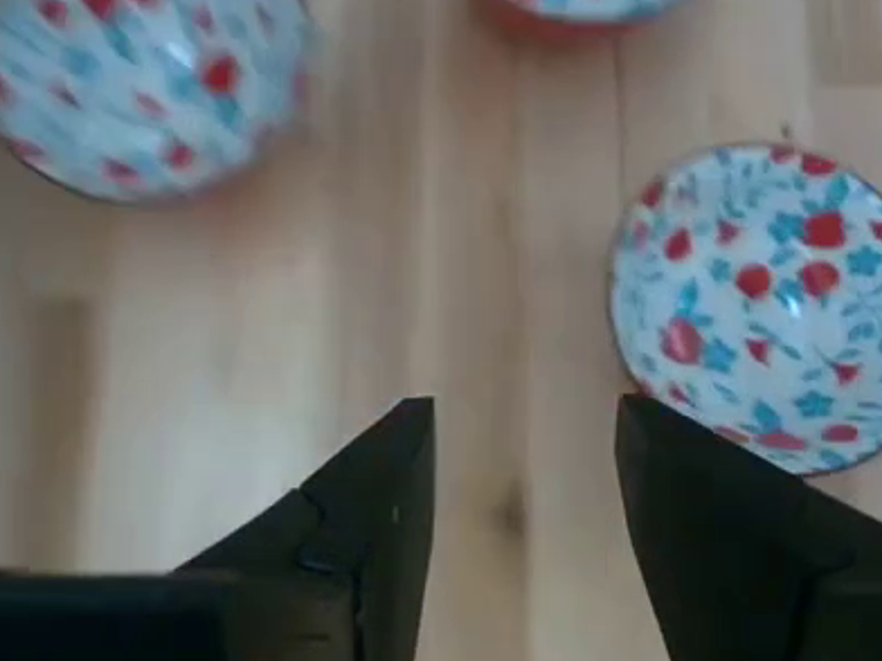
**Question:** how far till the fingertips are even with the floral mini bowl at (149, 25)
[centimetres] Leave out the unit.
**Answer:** 23.5

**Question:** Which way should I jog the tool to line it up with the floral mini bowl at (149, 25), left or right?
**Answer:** left

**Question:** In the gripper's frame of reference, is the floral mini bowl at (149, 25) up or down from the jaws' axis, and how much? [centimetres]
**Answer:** up by 6.3

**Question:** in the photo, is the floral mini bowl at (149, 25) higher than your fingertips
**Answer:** yes

